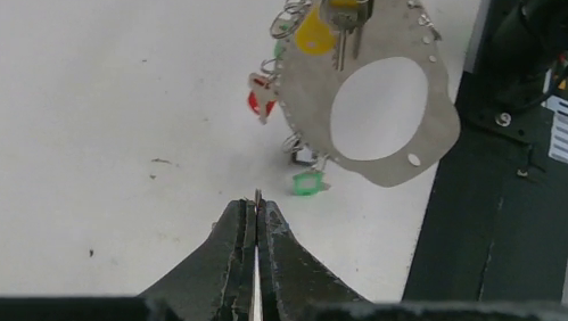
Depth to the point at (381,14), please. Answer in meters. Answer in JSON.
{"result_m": 0.254}
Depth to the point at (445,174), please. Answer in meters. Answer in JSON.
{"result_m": 0.465}
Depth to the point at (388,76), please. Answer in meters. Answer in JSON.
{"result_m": 0.282}
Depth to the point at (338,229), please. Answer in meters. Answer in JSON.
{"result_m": 0.431}
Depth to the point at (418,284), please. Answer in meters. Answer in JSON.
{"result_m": 0.420}
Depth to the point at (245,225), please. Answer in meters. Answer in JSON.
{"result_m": 0.119}
